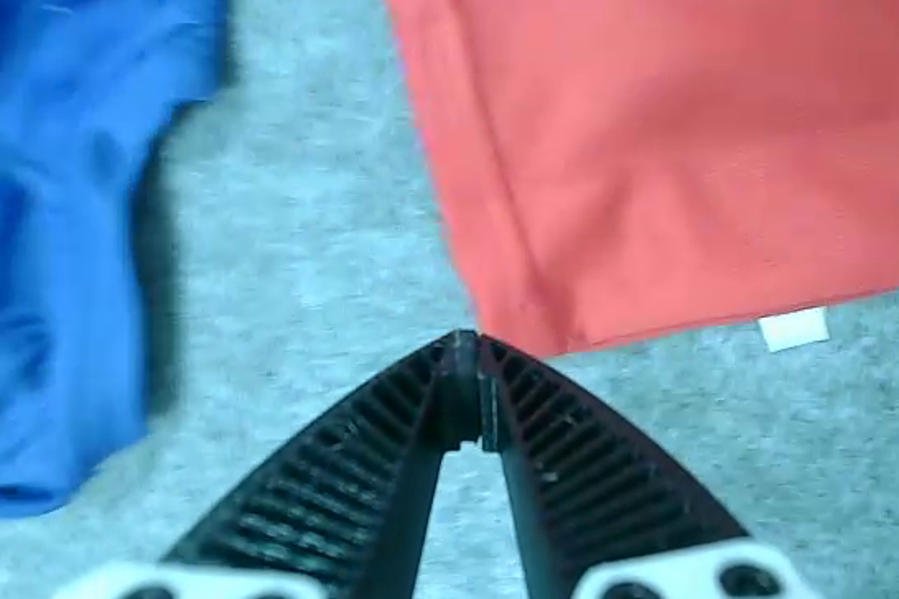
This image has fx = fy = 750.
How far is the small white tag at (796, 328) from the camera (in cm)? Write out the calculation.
True size: about 1.5 cm
Endpoints: (765, 335), (825, 323)
Size in pixels = sqrt((825 - 765)^2 + (335 - 323)^2) = 61 px
Distance = focal length * true size / size in pixels = 750 * 1.5 / 61 = 18.4 cm
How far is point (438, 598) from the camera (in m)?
0.225
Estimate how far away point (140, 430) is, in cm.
20.5
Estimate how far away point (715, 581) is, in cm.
7.4
